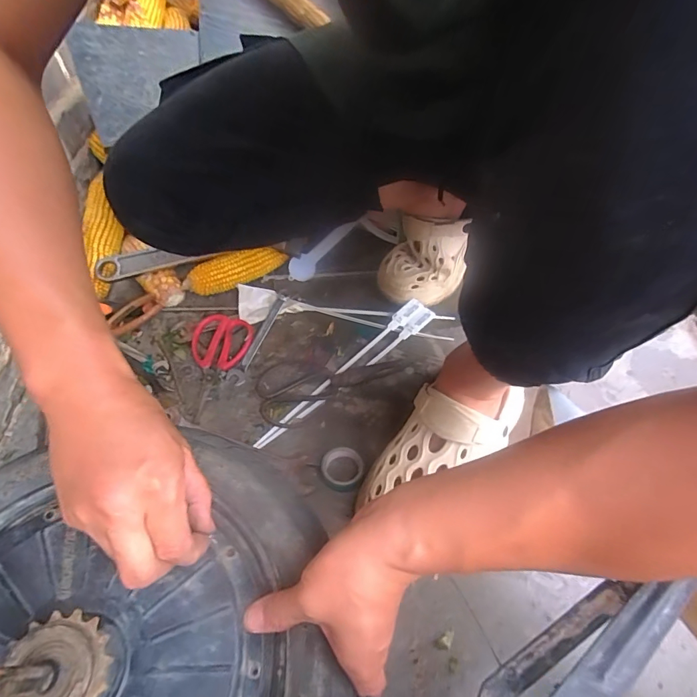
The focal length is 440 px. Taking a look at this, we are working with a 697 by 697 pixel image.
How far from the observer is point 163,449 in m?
0.27

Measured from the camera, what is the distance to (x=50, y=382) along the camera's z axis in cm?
26.7

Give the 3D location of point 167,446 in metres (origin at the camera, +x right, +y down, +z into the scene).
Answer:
(-0.111, 0.060, 0.268)

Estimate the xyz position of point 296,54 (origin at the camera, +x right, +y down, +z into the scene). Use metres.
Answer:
(-0.053, -0.302, 0.447)

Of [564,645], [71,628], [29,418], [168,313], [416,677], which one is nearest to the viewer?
[71,628]

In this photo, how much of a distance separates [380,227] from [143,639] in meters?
0.61

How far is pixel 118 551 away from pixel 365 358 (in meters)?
0.40

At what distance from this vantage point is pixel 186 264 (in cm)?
68.0

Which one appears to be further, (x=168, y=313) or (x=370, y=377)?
(x=168, y=313)

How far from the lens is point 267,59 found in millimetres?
453

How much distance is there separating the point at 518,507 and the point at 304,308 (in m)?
0.47

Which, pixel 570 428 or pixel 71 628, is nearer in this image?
pixel 570 428

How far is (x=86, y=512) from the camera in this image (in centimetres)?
25.0

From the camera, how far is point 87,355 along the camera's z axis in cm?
27.2

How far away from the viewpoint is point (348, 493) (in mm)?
483

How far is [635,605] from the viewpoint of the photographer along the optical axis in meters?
0.20

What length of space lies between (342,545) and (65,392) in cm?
19.7

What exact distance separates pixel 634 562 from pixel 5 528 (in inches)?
16.34

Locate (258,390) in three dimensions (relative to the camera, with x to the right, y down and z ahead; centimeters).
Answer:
(-11.7, 5.5, 56.7)

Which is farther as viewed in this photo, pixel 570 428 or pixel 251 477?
pixel 251 477

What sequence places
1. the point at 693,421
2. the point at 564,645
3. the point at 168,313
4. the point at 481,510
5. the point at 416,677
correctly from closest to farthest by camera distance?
the point at 693,421, the point at 481,510, the point at 564,645, the point at 416,677, the point at 168,313

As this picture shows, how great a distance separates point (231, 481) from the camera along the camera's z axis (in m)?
0.35

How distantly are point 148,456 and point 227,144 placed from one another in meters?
0.32
